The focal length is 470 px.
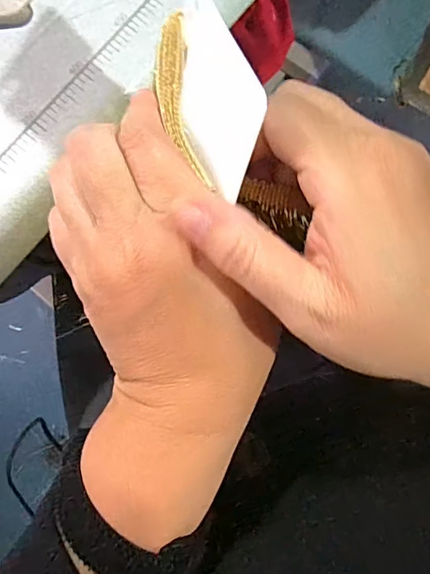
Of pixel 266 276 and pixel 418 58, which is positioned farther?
pixel 418 58

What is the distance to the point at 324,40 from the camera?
1.227 meters

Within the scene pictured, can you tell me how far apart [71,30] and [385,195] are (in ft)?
0.969

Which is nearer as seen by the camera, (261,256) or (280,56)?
(261,256)

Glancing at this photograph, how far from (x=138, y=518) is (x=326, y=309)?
11.7cm

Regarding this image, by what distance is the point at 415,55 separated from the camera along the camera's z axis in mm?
1071

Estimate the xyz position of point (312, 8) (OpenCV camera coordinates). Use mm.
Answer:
(262, -744, 1211)

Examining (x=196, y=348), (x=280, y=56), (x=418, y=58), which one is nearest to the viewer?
(x=196, y=348)

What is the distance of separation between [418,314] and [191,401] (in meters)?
0.090

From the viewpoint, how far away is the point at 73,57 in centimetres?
33.7

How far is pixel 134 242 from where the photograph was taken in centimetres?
17.1

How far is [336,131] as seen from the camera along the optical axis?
0.158 meters

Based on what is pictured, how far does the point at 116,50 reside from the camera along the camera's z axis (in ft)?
1.113

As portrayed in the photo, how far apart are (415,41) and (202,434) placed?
117.4 cm

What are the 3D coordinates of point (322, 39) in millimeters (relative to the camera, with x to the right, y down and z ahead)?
(291, -667, 1229)

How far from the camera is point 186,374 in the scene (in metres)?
0.185

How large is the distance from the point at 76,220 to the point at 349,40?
4.096ft

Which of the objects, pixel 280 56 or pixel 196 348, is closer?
pixel 196 348

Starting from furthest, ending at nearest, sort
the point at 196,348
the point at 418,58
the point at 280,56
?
the point at 418,58 > the point at 280,56 > the point at 196,348

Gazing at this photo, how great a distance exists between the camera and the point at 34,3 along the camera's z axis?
13.49 inches

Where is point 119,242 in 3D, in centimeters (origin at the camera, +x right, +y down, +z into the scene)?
(-3.5, -1.6, 17.2)

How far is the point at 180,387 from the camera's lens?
0.186 metres

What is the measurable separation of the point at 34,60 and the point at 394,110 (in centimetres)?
103.1
